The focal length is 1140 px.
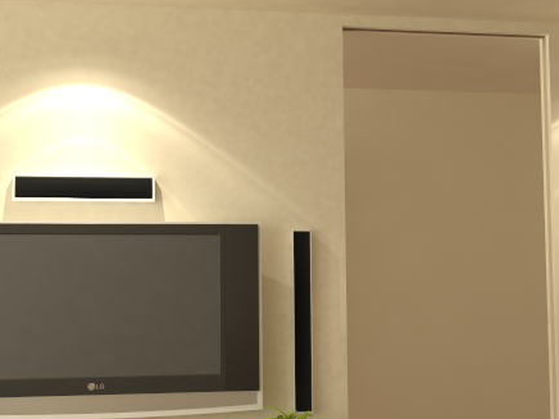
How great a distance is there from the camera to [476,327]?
26.9 ft

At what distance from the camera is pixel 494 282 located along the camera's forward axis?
826 cm

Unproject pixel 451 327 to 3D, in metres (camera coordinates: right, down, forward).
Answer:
(1.25, 0.86, 8.19)

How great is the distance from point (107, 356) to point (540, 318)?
4592 mm

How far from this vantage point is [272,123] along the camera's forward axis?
190 inches

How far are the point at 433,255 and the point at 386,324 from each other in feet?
2.02

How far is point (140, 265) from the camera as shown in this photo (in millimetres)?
4566

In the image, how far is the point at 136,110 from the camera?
187 inches

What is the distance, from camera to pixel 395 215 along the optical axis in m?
8.21

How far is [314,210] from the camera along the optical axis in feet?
15.8

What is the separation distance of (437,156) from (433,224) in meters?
0.50

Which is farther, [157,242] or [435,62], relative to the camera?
[435,62]

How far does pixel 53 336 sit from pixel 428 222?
4.25 metres

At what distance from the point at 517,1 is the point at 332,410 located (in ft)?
6.16

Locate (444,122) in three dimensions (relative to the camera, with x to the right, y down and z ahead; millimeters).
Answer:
(1216, -643, 8332)

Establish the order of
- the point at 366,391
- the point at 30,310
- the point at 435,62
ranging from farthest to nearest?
the point at 366,391 → the point at 435,62 → the point at 30,310

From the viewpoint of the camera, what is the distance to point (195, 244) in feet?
15.1

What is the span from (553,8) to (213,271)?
5.99 ft

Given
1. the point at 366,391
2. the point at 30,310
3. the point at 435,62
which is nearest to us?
the point at 30,310

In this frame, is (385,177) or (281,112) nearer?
(281,112)

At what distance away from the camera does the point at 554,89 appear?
5027 millimetres

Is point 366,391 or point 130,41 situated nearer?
point 130,41

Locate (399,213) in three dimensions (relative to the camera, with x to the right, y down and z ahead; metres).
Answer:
(0.87, 0.03, 8.21)
